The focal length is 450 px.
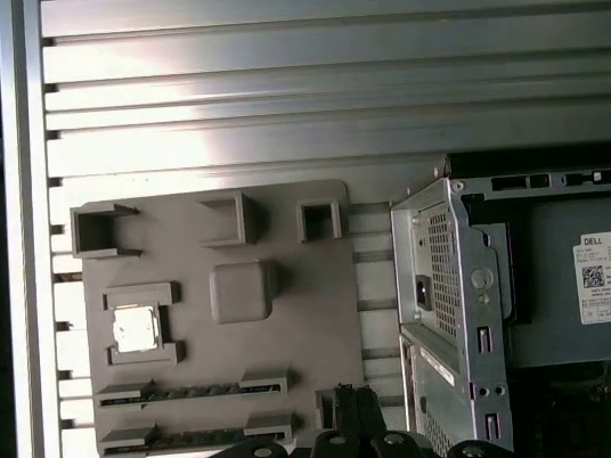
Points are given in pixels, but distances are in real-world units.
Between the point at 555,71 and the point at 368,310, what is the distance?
255 mm

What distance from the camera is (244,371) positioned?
36.1 centimetres

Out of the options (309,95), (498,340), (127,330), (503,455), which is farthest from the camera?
(309,95)

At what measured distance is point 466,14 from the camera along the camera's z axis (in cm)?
37.8

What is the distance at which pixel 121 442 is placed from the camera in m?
0.337

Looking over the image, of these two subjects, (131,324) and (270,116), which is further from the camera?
(270,116)

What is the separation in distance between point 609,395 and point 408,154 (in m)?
0.249

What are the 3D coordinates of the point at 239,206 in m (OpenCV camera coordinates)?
(-0.047, -0.016, 0.331)

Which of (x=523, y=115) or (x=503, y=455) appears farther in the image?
(x=523, y=115)

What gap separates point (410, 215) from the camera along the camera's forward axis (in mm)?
349

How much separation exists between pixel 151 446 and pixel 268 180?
0.225m

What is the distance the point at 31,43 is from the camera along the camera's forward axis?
15.32 inches

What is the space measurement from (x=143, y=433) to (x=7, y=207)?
21.6 centimetres

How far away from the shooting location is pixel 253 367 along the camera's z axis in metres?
0.361

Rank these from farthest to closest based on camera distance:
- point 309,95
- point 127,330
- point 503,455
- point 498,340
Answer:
point 309,95 > point 127,330 > point 498,340 > point 503,455

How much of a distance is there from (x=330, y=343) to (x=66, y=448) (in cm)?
23.3

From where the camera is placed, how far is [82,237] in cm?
33.9

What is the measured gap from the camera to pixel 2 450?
1.211 metres

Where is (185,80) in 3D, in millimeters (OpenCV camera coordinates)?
(-101, -125, 385)

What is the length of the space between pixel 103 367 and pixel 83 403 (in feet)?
0.123

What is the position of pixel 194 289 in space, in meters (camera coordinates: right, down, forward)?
(-0.089, 0.049, 0.365)

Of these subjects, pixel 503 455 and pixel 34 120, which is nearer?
pixel 503 455

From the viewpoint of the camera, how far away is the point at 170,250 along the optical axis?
1.207 ft
